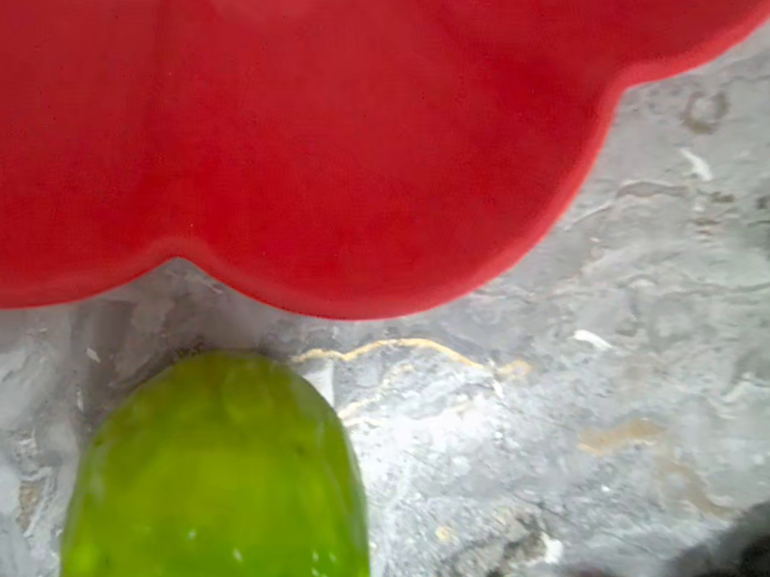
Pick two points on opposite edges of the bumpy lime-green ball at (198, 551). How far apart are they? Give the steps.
True size ≈ 5.8 cm
Endpoints: (61, 551), (368, 551)
Apparent size = 368 − 61 = 307 px
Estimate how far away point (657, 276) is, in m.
0.182
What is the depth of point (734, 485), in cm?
20.6
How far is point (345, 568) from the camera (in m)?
0.113
